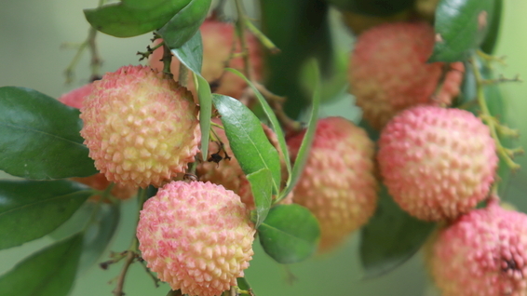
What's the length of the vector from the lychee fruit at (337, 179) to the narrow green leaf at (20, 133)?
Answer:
Approximately 0.085m.
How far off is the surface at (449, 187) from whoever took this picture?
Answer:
Approximately 0.252m.
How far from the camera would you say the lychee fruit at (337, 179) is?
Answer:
Approximately 0.256m.
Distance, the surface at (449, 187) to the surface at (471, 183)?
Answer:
Approximately 0.007m.
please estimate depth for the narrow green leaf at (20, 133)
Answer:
Approximately 0.225m.
